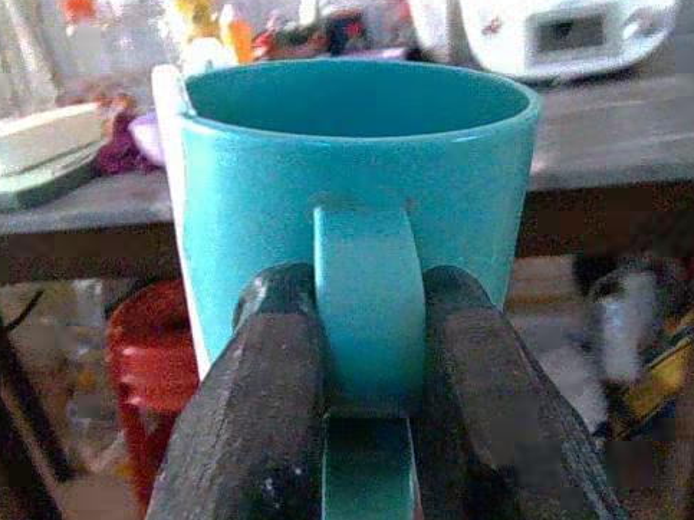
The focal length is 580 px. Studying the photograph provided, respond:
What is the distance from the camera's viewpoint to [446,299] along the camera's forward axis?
0.272 feet

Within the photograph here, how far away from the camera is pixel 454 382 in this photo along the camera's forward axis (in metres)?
0.065

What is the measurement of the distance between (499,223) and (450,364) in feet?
0.177

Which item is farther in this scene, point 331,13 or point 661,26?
point 331,13

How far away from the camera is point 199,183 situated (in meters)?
0.106

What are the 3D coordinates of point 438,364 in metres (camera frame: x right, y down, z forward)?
(0.011, 0.013, 0.071)

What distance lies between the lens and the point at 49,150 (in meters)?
0.769

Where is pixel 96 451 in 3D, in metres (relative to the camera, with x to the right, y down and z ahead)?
(-0.564, 0.432, 1.271)

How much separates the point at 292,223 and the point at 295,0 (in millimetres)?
1133

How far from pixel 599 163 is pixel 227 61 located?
0.735 metres

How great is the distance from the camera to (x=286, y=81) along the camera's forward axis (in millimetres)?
156

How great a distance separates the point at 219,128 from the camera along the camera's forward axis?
0.098 metres

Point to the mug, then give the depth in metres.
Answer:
[361,180], 0.092 metres

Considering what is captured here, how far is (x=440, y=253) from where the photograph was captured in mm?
106

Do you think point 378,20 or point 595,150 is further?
point 378,20

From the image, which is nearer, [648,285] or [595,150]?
[595,150]

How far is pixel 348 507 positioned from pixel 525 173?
0.239ft

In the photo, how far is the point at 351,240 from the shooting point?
8.5cm
